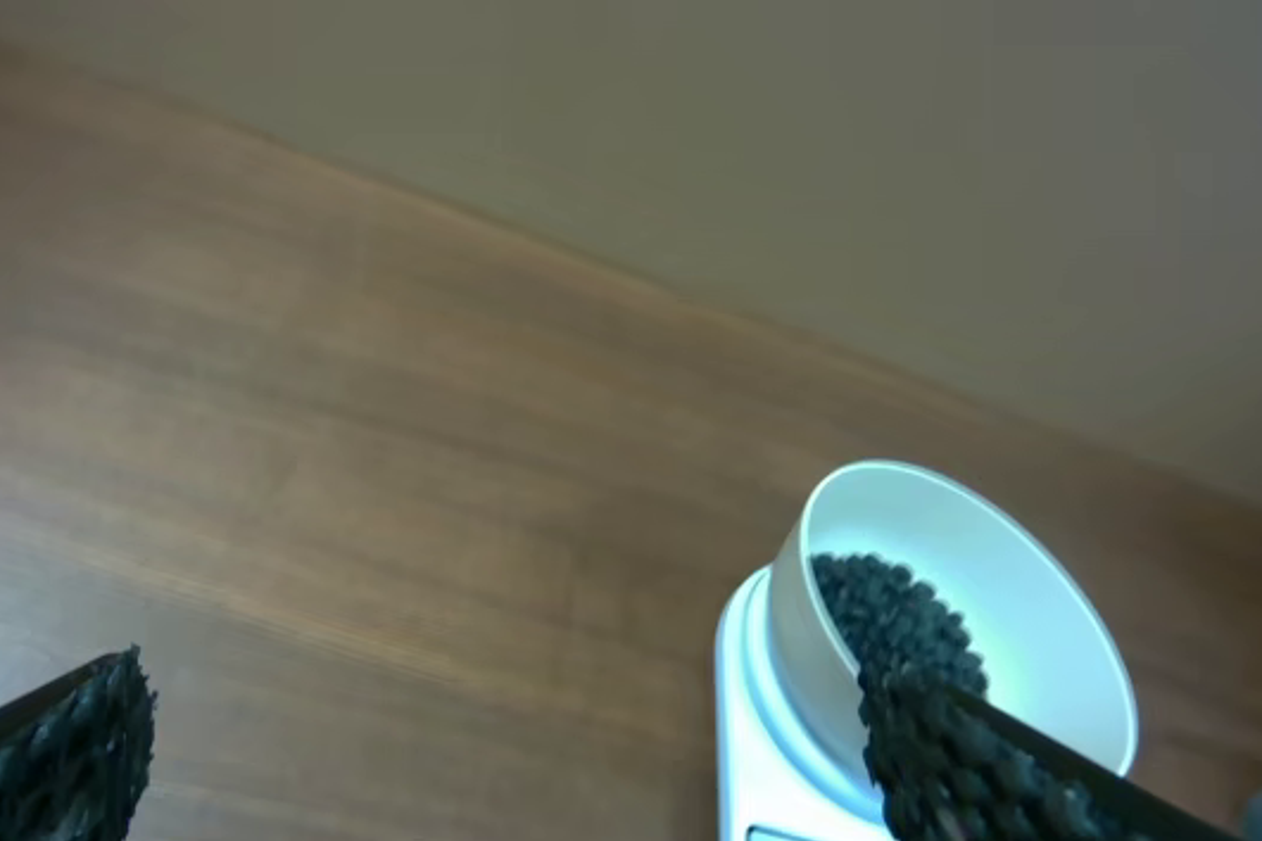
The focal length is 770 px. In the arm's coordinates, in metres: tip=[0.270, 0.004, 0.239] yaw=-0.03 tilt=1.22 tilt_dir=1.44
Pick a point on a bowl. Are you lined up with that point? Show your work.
Bowl: pixel (944, 642)
Where the gripper would land, going straight down: below the picture
Offset right in the picture ~ 0.282 m
Offset up in the picture ~ 0.150 m
Picture right, in the arm's axes = (cos(yaw), sin(yaw)) = (cos(-0.03), sin(-0.03)) = (1.000, -0.030)
Picture up, in the arm's axes = (-sin(yaw), cos(yaw)) = (0.030, 1.000)
Move = offset right * picture right + offset up * picture up = 0.282 * (1.000, -0.030) + 0.150 * (0.030, 1.000) = (0.286, 0.142) m
New position = tip + move = (0.270, 0.004) + (0.286, 0.142) = (0.556, 0.146) m
Length of the move = sqrt(0.286**2 + 0.142**2) = 0.319 m
Lined up (within 0.02 m)? 0.319 >= 0.02, so no
